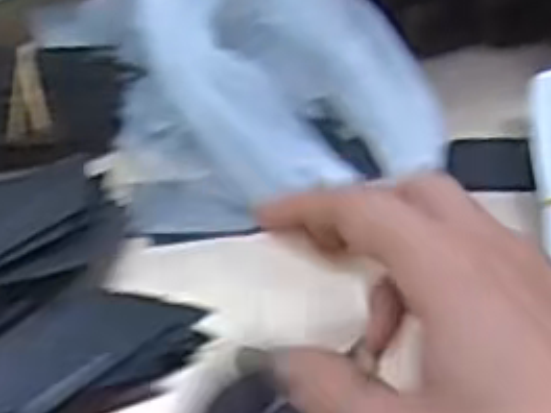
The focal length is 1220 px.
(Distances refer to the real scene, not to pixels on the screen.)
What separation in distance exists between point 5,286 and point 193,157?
0.085 m

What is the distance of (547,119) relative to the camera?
1.524 feet

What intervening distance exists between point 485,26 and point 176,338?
0.181 metres

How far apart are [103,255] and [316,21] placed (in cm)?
12.0

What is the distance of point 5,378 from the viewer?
0.397m

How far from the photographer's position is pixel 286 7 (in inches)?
18.45

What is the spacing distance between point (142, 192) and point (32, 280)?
2.43 inches

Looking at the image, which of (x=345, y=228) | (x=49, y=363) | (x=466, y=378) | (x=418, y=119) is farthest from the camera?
(x=418, y=119)

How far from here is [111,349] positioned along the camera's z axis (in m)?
0.408

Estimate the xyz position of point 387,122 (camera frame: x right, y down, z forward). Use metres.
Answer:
(0.041, -0.031, 0.452)

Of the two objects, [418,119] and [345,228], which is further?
[418,119]

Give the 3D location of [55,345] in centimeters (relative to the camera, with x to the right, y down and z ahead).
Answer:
(-7.4, 4.6, 40.5)

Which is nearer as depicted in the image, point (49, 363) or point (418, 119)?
point (49, 363)

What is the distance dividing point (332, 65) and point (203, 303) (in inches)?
4.14

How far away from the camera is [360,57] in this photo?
457 mm

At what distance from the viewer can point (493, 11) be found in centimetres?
48.6

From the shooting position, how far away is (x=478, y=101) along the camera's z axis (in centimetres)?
49.0

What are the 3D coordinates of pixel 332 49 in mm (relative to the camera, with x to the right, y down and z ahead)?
(22, -60, 464)

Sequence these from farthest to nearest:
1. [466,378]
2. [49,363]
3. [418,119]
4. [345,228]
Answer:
[418,119] > [49,363] > [345,228] > [466,378]

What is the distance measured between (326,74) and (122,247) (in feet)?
0.336

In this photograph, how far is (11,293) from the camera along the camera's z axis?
419 mm

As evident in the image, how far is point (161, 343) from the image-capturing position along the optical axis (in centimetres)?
41.5
